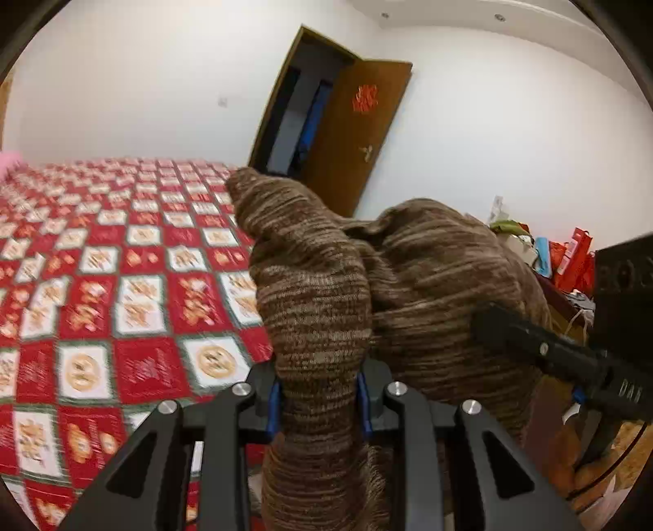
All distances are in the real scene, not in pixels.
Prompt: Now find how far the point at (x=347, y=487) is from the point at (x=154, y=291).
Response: I'd say 39.8 cm.

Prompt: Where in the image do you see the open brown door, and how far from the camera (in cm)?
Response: (x=351, y=134), 230.6 cm

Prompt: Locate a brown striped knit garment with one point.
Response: (x=318, y=285)

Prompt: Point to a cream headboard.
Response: This photo doesn't show any cream headboard.

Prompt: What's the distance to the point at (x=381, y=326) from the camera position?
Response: The depth is 11.2 cm.

